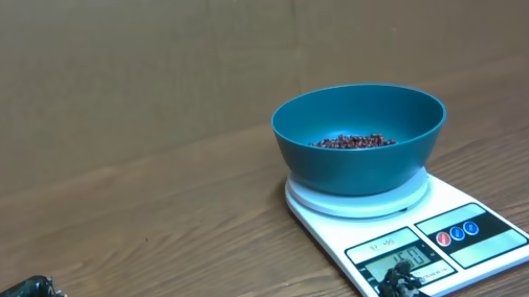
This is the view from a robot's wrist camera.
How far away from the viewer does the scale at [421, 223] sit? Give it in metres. 0.307 m
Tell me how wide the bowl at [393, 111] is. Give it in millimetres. 138 mm
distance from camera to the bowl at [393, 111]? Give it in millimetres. 390 mm
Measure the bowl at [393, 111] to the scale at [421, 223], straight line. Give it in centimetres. 14.5 cm
